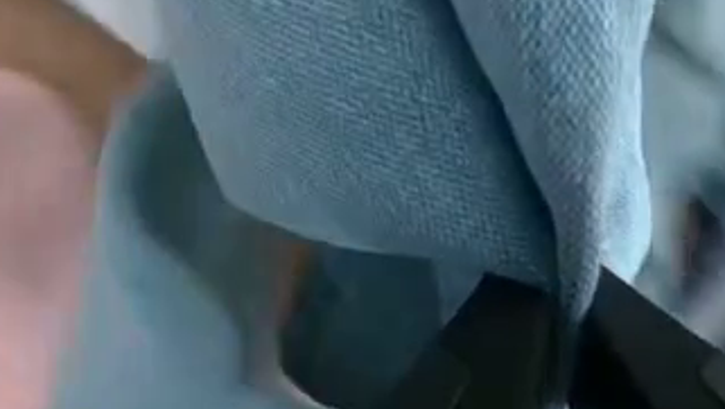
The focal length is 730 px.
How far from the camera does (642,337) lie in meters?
0.072

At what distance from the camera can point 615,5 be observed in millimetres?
83

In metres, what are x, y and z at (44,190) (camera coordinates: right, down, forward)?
(-0.089, -0.004, 0.224)

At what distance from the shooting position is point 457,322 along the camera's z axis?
0.079m

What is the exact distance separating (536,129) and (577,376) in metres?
0.029

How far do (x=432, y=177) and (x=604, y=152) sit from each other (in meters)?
0.023

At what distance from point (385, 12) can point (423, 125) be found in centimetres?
1.5

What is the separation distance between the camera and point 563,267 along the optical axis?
0.290 feet

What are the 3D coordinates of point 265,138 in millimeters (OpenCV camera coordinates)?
(-14, -10, 110)

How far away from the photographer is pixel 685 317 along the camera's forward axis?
15.81 inches

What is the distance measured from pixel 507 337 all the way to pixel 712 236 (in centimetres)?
35.0

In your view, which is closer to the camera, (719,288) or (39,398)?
(39,398)

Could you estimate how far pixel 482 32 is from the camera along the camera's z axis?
0.285 ft

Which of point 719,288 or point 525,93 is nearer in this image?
point 525,93

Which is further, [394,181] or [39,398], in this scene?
[39,398]

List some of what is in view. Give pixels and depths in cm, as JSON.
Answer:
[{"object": "grey-blue garment", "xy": [473, 19], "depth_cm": 8.7}]

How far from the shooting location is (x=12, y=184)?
22.0 centimetres

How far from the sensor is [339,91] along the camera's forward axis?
0.330 ft
